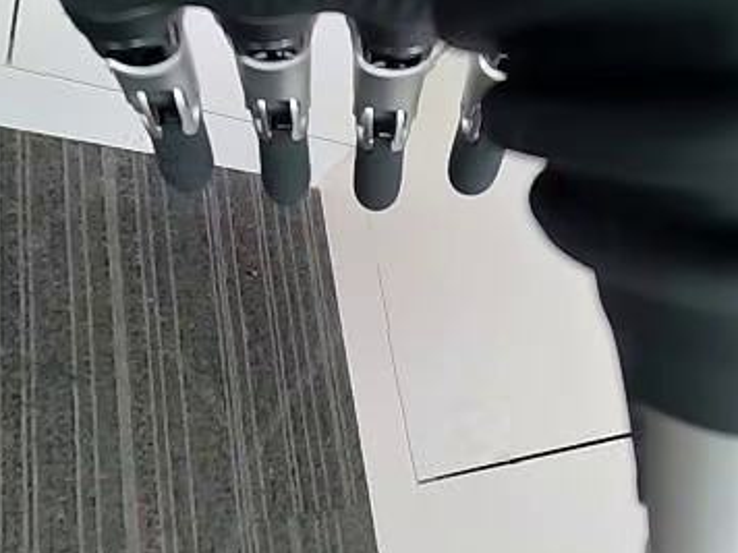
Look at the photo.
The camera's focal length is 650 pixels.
Measured from the camera, the surface at [527, 363] is 0.56 metres away.
The camera sees the surface at [224, 307] at a depth of 0.74 metres.
Measured from the camera, the closer of the surface at [703, 388] and the surface at [554, 471] is the surface at [703, 388].
The surface at [564, 112] sits 0.06 metres from the camera.
The surface at [575, 361] has a depth from the camera of 0.51 metres.
